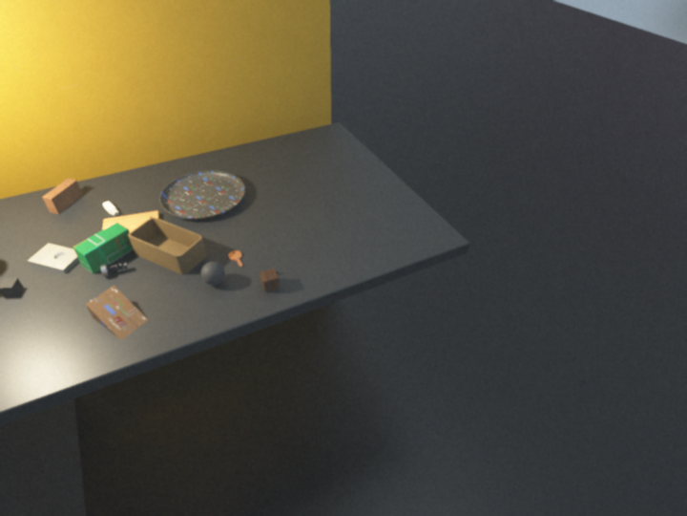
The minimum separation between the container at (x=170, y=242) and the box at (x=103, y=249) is 8 millimeters.
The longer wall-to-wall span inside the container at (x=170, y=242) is 126 millimeters.
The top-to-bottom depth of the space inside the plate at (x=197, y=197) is 13 millimeters.
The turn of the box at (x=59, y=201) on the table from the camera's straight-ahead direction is 17°.
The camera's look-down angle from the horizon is 42°.
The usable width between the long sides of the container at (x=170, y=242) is 61 millimeters.
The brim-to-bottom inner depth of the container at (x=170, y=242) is 43 millimeters.
